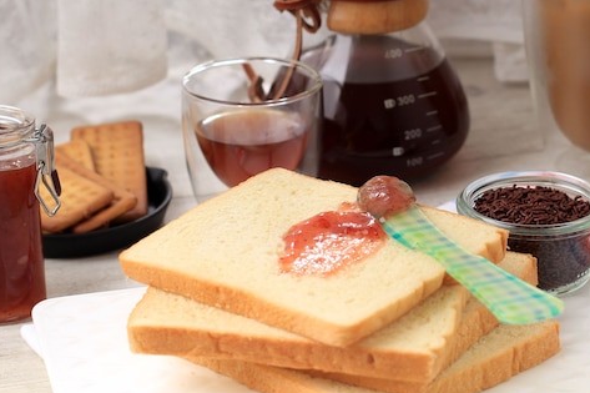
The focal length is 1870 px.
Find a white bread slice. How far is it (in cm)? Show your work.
Location: (288, 349)
Endpoints: (131, 338), (535, 282)
Size in the image = sqrt((535 - 131)^2 + (338 - 282)^2) = 408 px
Actual size ≈ 15.9 cm
Depth = focal length * actual size / size in the image = 1870 * 15.9 / 408 = 72.9 cm
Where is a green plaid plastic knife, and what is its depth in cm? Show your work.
Location: (472, 270)
Endpoints: (359, 195), (551, 317)
Size in the image = sqrt((551 - 359)^2 + (317 - 195)^2) = 227 px
Actual size ≈ 9.0 cm
Depth = focal length * actual size / size in the image = 1870 * 9.0 / 227 = 74.1 cm
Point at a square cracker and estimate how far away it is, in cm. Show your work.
Location: (119, 159)
Endpoints: (101, 124), (145, 213)
Size in the image = sqrt((145 - 101)^2 + (213 - 124)^2) = 99 px
Actual size ≈ 5.0 cm
Depth = focal length * actual size / size in the image = 1870 * 5.0 / 99 = 94.4 cm
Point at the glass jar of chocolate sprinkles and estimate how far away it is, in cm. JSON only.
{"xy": [543, 221], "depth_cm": 81.0}
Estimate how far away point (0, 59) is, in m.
0.975
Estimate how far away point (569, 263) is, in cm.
80.8
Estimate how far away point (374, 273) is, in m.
0.743
